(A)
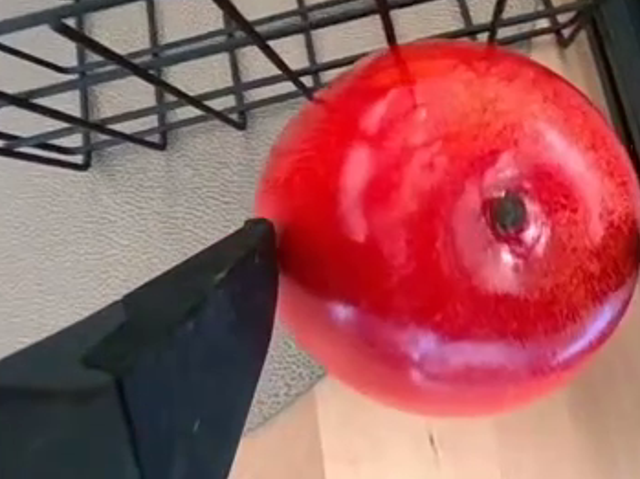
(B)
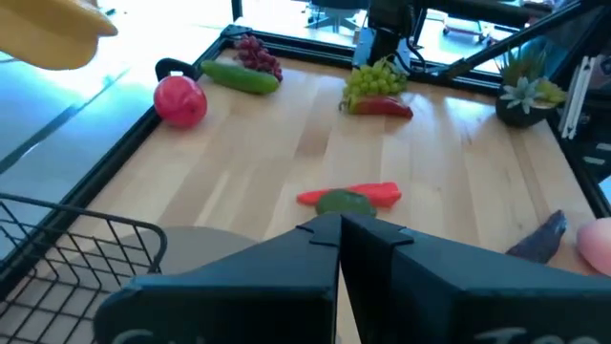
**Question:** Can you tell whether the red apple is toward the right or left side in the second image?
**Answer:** Left.

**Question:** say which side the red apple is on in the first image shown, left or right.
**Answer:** Right.

